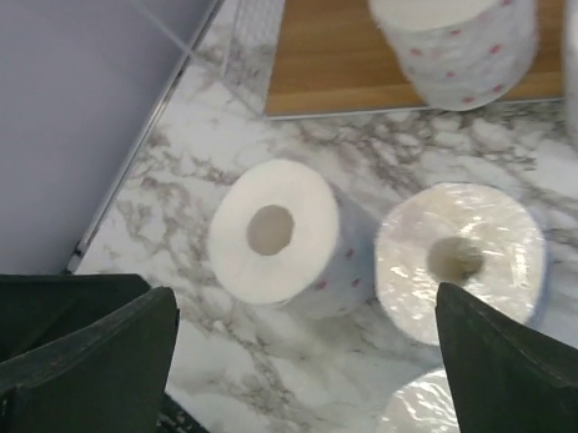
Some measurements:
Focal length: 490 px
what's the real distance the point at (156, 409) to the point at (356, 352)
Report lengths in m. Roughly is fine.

0.32 metres.

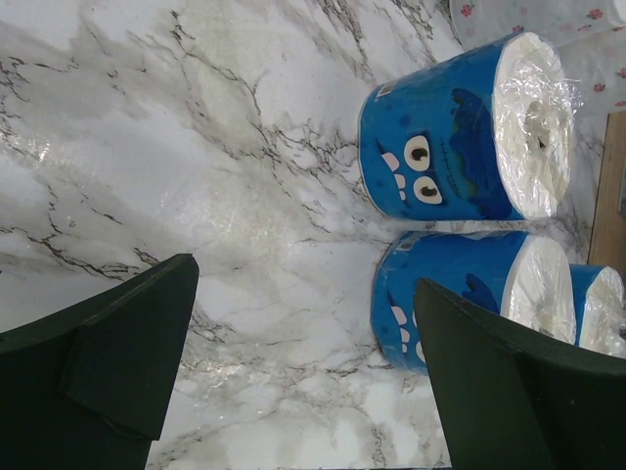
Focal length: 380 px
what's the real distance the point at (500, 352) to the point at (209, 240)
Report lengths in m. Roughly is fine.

0.16 metres.

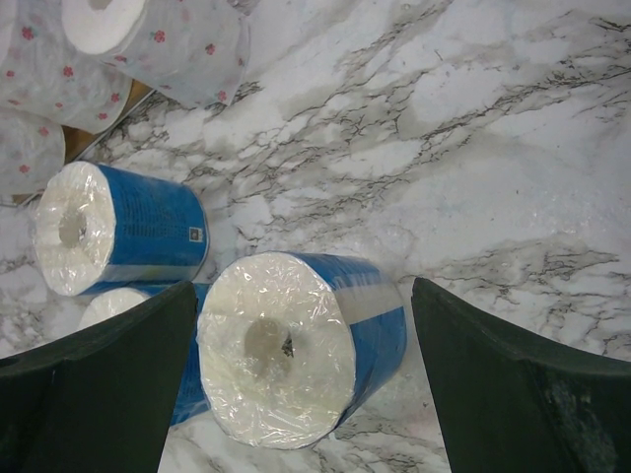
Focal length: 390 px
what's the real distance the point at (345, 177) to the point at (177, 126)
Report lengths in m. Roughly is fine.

0.20 metres.

